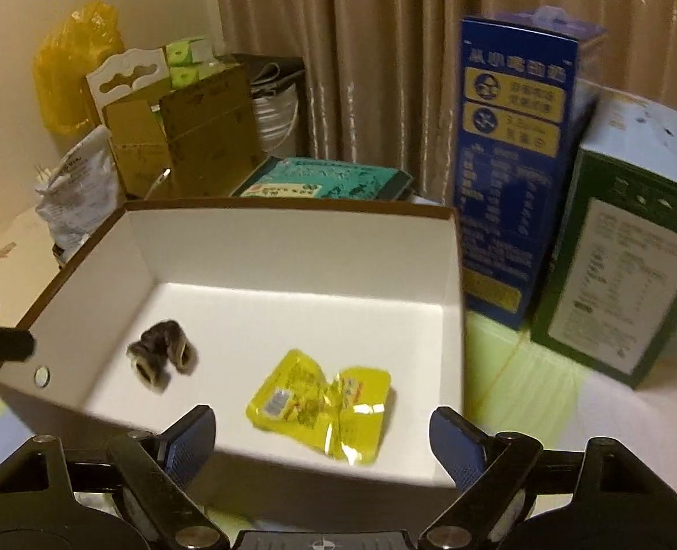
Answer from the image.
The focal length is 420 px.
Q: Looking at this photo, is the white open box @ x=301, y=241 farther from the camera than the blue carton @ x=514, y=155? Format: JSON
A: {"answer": true}
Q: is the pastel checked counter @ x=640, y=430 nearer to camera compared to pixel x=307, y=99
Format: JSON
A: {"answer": true}
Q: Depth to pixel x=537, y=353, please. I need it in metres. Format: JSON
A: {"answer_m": 0.376}
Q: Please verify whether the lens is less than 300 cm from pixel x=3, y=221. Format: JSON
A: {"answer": true}
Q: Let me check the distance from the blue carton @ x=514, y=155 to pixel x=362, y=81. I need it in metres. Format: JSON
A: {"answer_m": 1.275}
